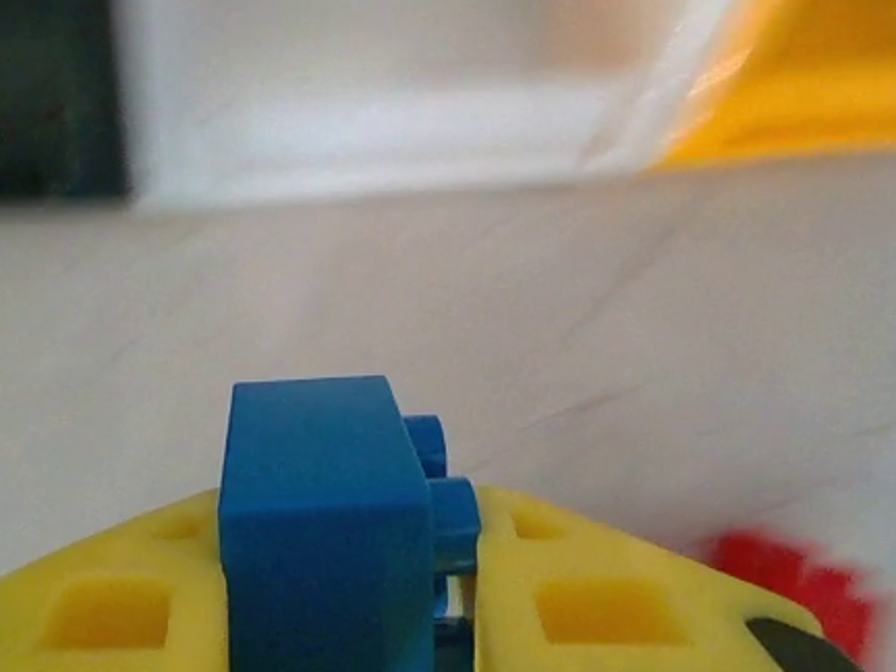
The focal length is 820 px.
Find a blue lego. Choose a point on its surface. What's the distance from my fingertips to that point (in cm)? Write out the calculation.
Where the fingertips would meet: at (353, 534), depth ≈ 9.3 cm
Blue lego: at (339, 529), depth ≈ 7.2 cm
Forward = object depth − fingertip depth = 7.2 − 9.3 = -2.1 cm
Right of the fingertips ≈ -0.1 cm
Down from the fingertips ≈ -0.8 cm
Total distance = √(forward² + right² + down²) = √((-2.1)² + (-0.1)² + (-0.8)²) = 2.2 cm
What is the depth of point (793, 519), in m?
0.241
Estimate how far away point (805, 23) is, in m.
0.243
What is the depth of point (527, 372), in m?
0.223
